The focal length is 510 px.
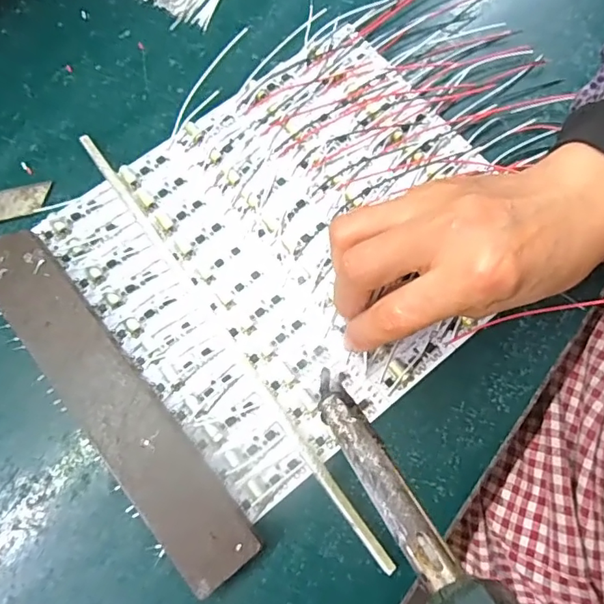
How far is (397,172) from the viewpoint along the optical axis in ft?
0.966

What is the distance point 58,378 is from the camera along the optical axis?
24.9cm

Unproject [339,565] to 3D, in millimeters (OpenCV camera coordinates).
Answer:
(18, 124, 241)

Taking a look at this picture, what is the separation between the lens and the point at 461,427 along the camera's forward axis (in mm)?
261

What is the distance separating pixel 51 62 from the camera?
12.55 inches

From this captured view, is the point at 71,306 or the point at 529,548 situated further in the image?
the point at 529,548

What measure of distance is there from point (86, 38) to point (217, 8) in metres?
0.086

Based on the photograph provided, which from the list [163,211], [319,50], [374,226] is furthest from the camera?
[319,50]

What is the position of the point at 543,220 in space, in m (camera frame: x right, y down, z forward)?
(0.101, -0.034, 0.214)

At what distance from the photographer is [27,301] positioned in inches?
10.01

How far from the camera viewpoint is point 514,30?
327mm

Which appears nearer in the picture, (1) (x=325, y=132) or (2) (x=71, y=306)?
(2) (x=71, y=306)

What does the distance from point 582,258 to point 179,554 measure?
21.8 cm

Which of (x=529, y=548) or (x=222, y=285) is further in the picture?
(x=529, y=548)

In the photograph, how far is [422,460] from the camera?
256 millimetres

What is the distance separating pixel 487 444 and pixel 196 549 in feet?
0.487

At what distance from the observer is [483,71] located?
322 mm

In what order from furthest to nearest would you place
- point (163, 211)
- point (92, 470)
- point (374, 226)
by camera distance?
point (163, 211) > point (92, 470) > point (374, 226)

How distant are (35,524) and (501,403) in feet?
0.771

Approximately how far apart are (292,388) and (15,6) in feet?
0.996

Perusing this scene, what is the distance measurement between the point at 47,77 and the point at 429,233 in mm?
259

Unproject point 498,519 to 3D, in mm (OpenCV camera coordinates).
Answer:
(129, 142, 335)

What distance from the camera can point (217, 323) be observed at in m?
0.271
